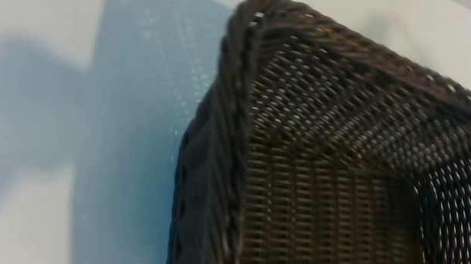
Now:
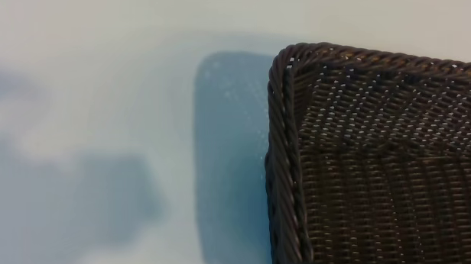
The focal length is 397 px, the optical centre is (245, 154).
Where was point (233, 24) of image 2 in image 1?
out of view
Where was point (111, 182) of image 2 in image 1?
out of view
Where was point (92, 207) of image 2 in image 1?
out of view
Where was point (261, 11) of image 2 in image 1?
out of view
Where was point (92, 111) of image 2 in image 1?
out of view
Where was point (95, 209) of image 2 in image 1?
out of view
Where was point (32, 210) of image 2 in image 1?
out of view
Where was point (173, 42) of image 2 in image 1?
out of view
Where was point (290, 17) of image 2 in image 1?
out of view
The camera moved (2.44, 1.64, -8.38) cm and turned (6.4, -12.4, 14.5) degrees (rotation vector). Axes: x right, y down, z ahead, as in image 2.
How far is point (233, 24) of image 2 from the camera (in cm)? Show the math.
In image 1: out of view, so can't triangulate
Depth: about 28.3 cm
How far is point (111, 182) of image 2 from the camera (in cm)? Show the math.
In image 1: out of view, so can't triangulate
Depth: about 22.4 cm
